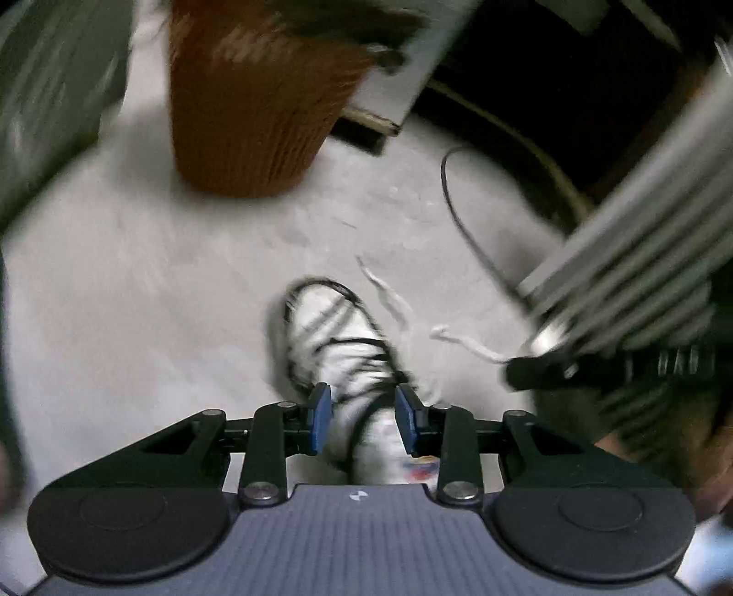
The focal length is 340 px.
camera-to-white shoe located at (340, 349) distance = 254 mm
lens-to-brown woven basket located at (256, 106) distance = 263 mm
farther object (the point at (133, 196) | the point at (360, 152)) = the point at (360, 152)
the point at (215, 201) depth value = 360 mm
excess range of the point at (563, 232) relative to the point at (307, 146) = 363 mm
